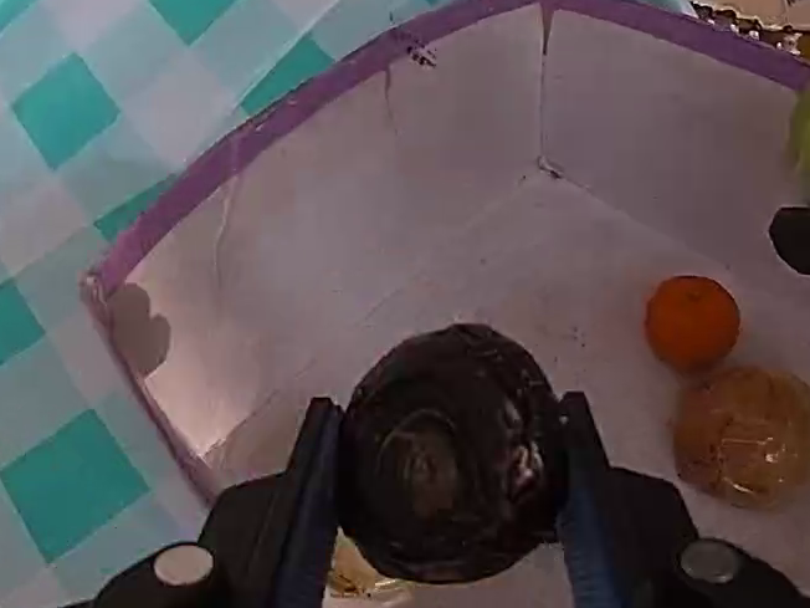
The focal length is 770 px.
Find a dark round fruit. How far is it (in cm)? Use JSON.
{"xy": [451, 455], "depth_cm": 10.3}
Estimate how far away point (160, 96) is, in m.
0.431
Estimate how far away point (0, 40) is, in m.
0.427
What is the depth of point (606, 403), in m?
0.303
